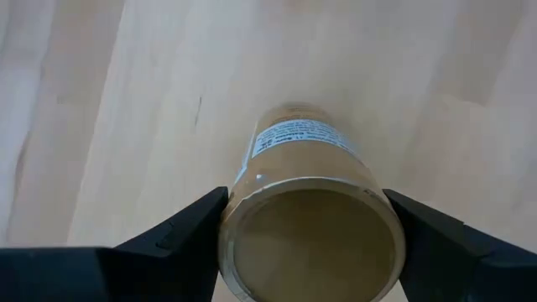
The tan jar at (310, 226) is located 2 centimeters from the end effector's fingertips.
